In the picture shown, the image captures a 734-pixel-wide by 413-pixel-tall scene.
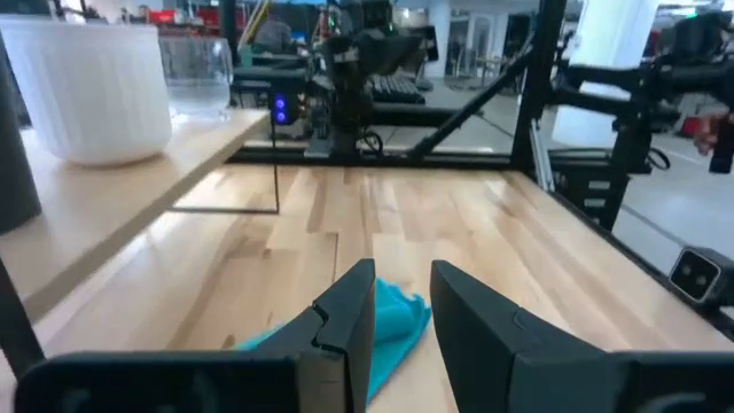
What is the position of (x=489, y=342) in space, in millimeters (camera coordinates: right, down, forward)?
(21, 24, 66)

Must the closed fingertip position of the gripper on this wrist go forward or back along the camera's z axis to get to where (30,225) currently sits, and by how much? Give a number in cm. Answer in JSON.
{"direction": "forward", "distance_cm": 8.3}

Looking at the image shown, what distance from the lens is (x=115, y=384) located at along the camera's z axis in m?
0.036

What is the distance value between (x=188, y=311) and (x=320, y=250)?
182 mm

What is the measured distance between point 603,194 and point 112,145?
97.6 cm

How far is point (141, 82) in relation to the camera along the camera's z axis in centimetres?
24.8

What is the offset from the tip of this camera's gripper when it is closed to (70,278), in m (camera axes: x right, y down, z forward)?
(-0.141, 0.011, 0.051)

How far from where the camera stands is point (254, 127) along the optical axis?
45.4cm

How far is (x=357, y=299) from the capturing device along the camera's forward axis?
0.078m

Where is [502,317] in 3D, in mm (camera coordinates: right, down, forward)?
(25, 20, 70)

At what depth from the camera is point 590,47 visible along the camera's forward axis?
10.446 feet

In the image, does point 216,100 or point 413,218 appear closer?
point 216,100

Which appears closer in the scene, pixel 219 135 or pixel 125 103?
pixel 125 103

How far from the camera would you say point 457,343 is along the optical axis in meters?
0.083

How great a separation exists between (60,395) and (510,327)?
63 millimetres

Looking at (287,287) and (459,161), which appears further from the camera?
(459,161)

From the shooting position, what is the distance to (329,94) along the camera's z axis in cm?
71.2

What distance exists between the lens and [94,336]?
13.67 inches

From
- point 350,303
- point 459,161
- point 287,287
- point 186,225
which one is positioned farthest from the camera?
point 459,161

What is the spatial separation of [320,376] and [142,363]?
0.018m

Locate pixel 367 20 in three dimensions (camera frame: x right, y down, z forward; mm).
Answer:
(-4, -278, 542)

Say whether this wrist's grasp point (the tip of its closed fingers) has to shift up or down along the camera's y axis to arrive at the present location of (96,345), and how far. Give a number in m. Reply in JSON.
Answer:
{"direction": "down", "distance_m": 0.105}

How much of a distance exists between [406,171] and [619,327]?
0.518 metres

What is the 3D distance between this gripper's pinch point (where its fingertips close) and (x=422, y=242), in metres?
0.441

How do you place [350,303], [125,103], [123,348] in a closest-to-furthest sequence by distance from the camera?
[350,303]
[125,103]
[123,348]

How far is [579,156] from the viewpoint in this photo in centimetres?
89.8

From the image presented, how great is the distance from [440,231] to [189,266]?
14.10 inches
